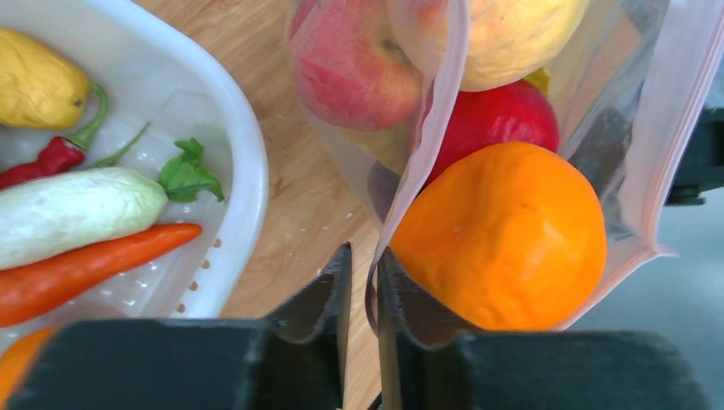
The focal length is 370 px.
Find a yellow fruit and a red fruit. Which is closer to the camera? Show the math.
Yellow fruit: pixel (43, 83), depth ≈ 24.6 cm
Red fruit: pixel (504, 114), depth ≈ 15.9 cm
Comparison: 15.9 < 24.6
Answer: red fruit
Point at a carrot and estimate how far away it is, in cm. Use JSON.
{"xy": [41, 284], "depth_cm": 24.7}
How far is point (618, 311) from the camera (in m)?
0.454
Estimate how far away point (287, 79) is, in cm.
35.4
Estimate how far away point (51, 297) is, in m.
0.253
